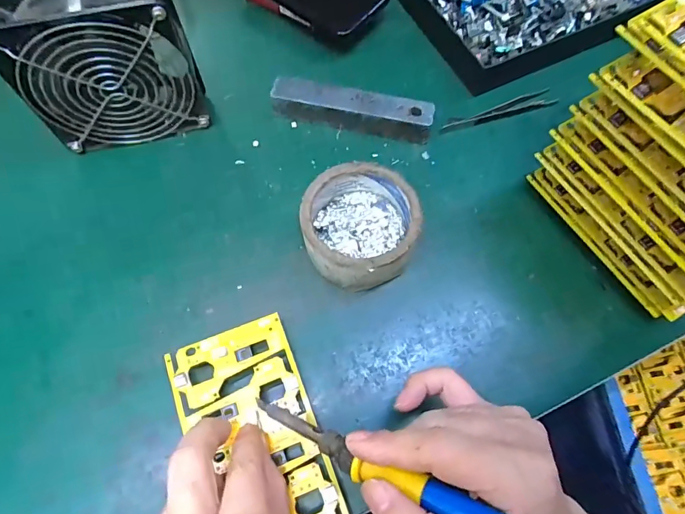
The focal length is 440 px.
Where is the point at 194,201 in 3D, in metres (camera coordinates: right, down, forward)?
(-0.121, -0.046, 0.368)

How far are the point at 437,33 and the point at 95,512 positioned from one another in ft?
1.539

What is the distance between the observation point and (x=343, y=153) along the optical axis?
38.8cm

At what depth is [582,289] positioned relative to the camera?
0.343 metres

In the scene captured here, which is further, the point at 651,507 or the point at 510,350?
the point at 651,507

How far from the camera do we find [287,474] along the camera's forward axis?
0.896 ft

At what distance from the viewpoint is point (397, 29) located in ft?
1.464

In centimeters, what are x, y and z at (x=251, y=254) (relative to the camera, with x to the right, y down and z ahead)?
(-7.1, -0.2, 34.9)

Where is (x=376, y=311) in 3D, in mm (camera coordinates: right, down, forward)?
(26, 41, 331)

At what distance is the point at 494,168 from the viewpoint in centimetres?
37.6

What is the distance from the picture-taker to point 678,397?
2.043 ft

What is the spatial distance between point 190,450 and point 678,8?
0.327 meters

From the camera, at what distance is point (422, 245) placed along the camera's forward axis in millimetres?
351

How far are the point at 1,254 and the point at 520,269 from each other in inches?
16.12

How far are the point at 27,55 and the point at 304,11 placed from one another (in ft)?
0.751

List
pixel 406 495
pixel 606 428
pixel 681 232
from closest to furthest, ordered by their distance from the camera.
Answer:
pixel 406 495 < pixel 681 232 < pixel 606 428

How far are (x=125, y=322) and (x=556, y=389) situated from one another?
1.030 ft

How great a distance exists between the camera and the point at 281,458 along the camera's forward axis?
278mm

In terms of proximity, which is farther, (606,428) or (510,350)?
(606,428)

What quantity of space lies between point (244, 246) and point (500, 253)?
0.671 feet

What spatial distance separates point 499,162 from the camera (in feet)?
1.242

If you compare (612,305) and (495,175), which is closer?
(612,305)

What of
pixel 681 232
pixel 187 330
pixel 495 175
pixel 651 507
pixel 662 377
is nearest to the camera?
pixel 681 232
